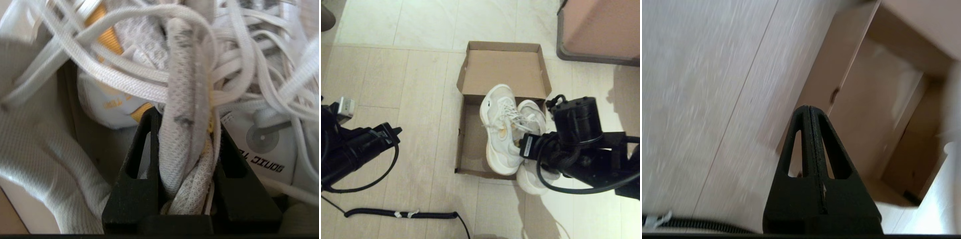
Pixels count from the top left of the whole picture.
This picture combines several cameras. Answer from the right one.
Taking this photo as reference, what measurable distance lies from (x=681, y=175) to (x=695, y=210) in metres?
0.086

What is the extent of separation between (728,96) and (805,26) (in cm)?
20.5

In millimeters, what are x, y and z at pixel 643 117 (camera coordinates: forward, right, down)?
(364, -278, -4)

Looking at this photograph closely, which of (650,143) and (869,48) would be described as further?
(869,48)

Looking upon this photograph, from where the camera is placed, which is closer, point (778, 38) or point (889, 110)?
point (778, 38)

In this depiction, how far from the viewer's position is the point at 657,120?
37.3 cm

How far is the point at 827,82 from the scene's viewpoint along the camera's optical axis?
1.255 feet

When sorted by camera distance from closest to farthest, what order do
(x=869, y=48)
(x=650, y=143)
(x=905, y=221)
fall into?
(x=650, y=143), (x=869, y=48), (x=905, y=221)

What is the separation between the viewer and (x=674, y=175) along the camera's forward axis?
0.408 meters

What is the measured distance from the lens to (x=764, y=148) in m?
0.466

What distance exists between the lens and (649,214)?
0.406 metres

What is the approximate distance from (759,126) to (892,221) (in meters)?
0.551

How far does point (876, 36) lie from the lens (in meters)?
0.457

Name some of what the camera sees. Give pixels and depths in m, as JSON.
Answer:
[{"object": "shoebox", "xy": [869, 109], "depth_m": 0.540}]

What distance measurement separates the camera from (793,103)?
1.520 ft

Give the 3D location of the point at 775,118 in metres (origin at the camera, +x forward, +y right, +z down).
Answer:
(0.457, -0.057, -0.003)

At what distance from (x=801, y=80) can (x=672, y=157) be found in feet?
0.973

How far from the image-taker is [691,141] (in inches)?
15.93
